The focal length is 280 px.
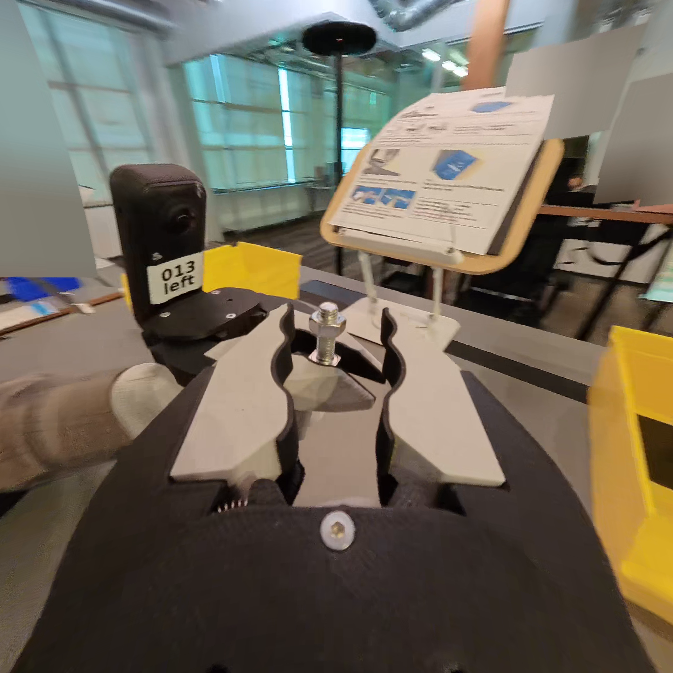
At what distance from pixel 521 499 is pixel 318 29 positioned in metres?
2.037

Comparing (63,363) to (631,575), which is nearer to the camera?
(631,575)

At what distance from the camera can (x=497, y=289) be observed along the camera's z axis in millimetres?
2023

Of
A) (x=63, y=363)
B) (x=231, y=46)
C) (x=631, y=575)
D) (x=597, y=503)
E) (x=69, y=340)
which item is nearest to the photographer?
(x=631, y=575)

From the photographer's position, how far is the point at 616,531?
21.3 cm

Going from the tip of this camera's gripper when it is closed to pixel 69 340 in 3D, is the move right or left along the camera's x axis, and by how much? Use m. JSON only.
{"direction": "left", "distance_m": 0.510}

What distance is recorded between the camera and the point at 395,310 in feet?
2.027

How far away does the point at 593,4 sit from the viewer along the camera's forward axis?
253.2 cm

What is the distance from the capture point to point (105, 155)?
403.9cm

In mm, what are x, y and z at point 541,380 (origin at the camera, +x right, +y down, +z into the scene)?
(314, 67, 431)

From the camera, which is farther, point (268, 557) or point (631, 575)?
point (631, 575)

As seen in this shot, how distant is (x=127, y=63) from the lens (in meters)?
3.870

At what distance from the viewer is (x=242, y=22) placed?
116.46 inches

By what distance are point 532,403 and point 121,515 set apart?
465 millimetres

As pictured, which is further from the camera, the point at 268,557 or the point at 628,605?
the point at 628,605

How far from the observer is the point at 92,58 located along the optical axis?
11.904 feet

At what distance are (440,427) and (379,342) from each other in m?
0.444

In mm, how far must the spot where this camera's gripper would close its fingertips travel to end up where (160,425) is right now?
99

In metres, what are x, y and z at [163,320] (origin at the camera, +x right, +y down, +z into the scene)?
(-0.108, -0.010, 0.176)

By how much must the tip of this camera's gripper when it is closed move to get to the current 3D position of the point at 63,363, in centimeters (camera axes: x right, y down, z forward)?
(-46.5, 6.0, 32.8)

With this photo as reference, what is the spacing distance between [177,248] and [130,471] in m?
0.147

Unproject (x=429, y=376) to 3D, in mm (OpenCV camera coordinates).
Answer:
(29, 13, 89)

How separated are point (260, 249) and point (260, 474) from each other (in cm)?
69.2

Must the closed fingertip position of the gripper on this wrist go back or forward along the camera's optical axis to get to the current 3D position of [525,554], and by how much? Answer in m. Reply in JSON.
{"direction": "back", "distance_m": 0.102}

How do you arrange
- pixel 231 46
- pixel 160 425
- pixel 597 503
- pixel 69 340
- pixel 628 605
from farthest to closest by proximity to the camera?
pixel 231 46, pixel 69 340, pixel 597 503, pixel 628 605, pixel 160 425

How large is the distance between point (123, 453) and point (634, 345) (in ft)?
1.700

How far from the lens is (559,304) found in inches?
120.51
